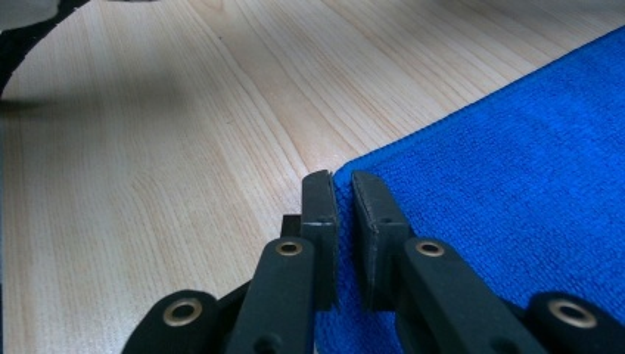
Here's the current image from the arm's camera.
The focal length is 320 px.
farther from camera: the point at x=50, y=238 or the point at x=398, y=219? The point at x=50, y=238
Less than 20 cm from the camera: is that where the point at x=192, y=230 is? Yes
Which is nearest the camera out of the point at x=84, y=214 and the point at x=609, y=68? The point at x=84, y=214
